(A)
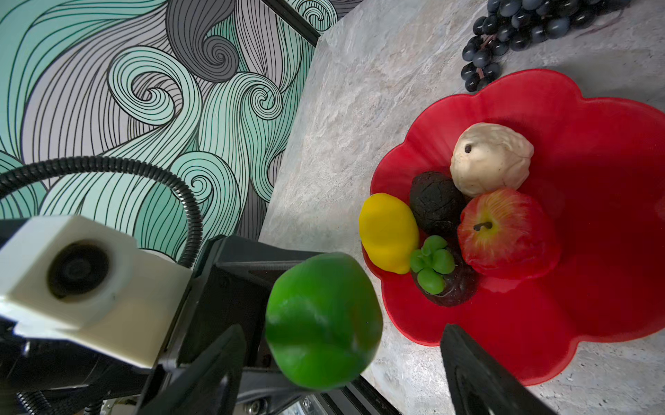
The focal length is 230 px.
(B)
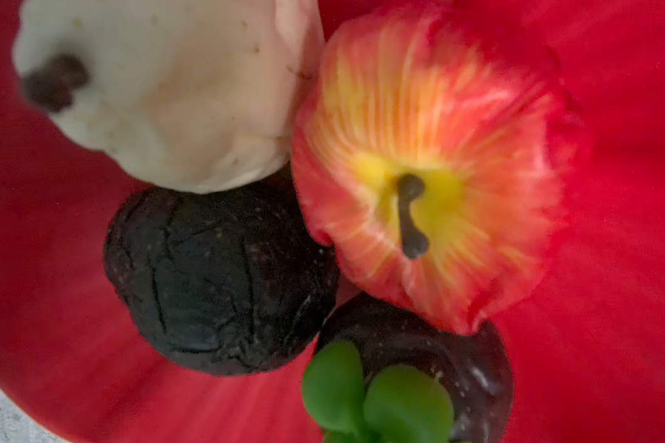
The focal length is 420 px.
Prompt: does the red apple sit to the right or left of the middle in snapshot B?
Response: right

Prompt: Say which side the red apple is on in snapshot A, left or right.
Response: right

